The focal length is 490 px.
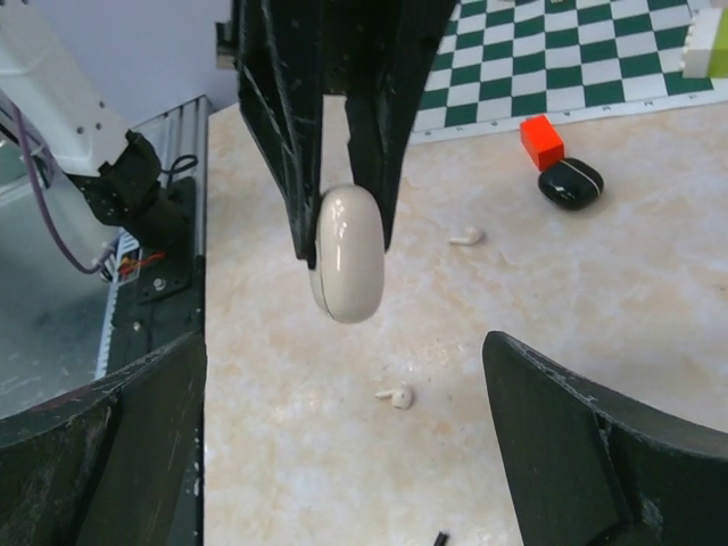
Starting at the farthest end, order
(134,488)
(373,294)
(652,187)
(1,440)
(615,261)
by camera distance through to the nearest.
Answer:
(652,187) → (615,261) → (373,294) → (134,488) → (1,440)

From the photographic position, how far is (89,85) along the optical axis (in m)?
0.456

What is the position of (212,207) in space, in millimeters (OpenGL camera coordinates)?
(-196, 84, -633)

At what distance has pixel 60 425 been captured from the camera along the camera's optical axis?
0.077m

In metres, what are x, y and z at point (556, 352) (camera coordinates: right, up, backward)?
(0.148, -0.061, -0.379)

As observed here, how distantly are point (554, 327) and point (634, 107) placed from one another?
0.257 m

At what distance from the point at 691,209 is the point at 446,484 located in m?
0.299

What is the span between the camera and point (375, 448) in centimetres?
38.4

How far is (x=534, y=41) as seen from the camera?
1.963 feet

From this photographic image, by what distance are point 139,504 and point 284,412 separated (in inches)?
13.29

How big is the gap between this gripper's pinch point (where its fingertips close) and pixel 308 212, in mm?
57

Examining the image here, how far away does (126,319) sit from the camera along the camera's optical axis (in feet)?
1.827

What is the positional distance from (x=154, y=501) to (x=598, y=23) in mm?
665

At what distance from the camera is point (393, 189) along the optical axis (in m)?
0.189

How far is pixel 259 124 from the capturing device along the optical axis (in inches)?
8.18

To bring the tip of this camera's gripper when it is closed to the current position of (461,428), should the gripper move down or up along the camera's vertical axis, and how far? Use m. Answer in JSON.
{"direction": "down", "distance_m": 0.095}

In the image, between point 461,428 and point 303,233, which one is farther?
point 461,428

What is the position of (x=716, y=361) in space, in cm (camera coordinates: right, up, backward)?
(24.2, -6.1, -33.7)

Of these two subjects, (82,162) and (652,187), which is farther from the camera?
(82,162)

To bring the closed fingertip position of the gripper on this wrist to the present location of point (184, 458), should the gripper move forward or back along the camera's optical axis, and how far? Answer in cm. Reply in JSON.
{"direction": "back", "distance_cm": 2.1}

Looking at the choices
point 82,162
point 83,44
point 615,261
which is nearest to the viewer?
point 615,261

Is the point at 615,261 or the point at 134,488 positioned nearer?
the point at 134,488

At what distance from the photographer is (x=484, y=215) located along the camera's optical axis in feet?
1.564

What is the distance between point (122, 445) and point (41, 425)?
0.058 feet

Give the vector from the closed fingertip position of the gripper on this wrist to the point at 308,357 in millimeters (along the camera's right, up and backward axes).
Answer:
(-45, -57, -304)

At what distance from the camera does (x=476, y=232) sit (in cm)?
45.7

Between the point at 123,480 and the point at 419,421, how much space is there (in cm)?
31.4
